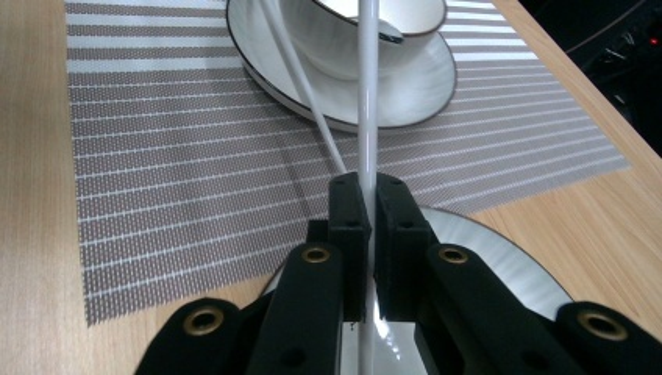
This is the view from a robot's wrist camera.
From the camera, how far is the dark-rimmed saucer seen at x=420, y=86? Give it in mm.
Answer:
276 mm
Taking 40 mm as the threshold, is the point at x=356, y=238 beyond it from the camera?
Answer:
yes
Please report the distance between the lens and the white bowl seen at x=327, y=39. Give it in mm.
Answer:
202 mm
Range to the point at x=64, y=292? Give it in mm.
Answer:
149 mm
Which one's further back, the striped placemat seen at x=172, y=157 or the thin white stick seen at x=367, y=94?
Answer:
the striped placemat
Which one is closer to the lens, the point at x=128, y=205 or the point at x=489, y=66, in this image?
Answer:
the point at x=128, y=205
